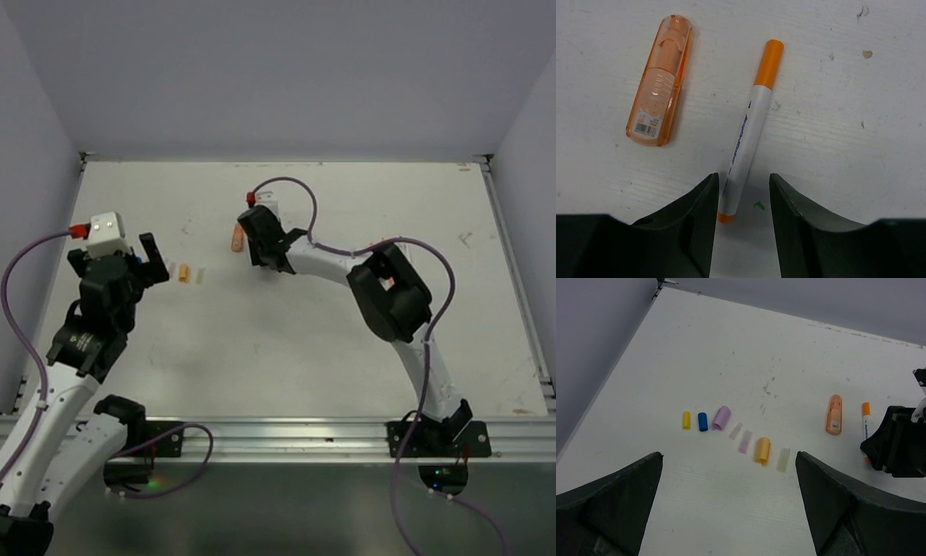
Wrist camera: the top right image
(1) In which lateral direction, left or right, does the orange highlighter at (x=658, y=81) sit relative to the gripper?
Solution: Left.
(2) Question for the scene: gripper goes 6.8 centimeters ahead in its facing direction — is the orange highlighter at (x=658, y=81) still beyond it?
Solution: No.
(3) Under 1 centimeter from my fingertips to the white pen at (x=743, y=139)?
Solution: No.
